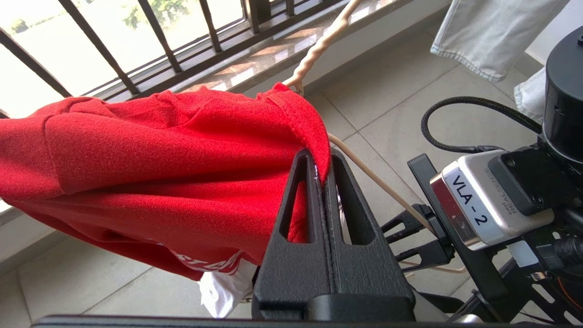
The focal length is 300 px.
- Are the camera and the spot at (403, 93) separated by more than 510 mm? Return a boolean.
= true
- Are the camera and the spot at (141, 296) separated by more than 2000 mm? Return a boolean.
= false
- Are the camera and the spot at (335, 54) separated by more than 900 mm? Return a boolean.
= true
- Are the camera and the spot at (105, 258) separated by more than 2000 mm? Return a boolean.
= false
